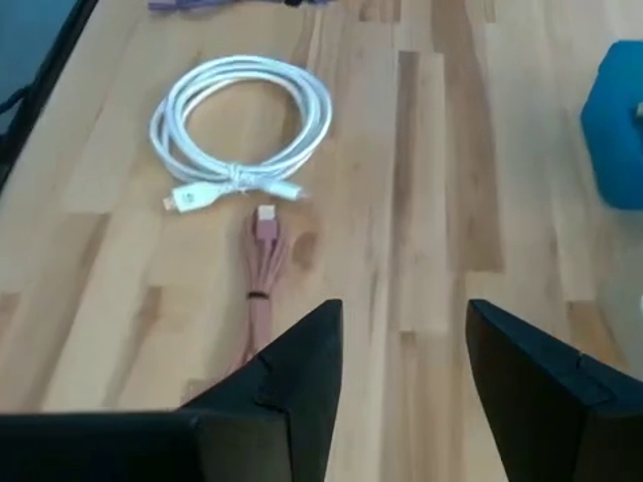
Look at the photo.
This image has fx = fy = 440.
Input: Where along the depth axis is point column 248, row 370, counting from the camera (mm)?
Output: Maybe 71 mm.
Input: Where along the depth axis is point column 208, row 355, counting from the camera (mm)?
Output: Maybe 302 mm.
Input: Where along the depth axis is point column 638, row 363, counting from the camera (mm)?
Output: Maybe 254 mm.
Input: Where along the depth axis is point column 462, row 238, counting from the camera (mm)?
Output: Maybe 324 mm.
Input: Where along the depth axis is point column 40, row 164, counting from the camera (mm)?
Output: Maybe 382 mm.
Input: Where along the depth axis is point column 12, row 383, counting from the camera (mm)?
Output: Maybe 305 mm.
